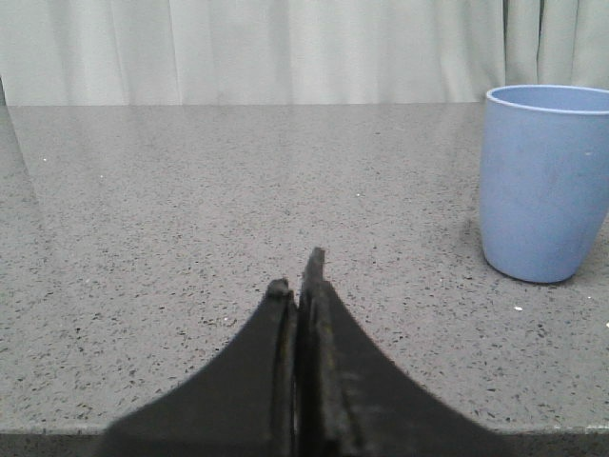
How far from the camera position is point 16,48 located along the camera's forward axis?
2.413 feet

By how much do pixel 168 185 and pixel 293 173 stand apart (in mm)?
120

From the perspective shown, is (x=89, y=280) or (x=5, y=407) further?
(x=89, y=280)

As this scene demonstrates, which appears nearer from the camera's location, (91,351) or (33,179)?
(91,351)

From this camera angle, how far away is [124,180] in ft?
1.484

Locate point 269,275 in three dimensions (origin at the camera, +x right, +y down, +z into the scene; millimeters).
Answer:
(-22, 43, 291)

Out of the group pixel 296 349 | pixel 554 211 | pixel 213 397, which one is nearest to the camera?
pixel 213 397

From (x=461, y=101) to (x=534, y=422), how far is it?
2.146ft

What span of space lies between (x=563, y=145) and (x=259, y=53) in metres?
0.577

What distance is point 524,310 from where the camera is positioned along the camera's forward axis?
256 millimetres

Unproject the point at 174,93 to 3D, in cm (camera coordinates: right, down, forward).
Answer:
(-21.2, -18.4, 76.1)

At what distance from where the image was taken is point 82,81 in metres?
0.757

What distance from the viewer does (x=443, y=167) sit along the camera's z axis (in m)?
0.476

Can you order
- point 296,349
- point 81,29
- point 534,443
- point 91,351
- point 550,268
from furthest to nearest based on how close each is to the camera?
point 81,29 > point 550,268 > point 91,351 > point 534,443 > point 296,349

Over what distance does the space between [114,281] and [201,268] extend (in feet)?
0.170

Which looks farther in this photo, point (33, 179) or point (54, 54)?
point (54, 54)

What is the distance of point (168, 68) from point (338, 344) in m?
0.738

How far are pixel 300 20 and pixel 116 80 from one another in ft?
1.012

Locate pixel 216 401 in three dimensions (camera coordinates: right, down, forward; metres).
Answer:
(-0.012, 0.026, 0.064)

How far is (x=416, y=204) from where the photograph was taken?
390 millimetres

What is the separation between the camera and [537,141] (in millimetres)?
240

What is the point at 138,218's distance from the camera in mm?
372

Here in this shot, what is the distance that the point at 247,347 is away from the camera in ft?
0.272
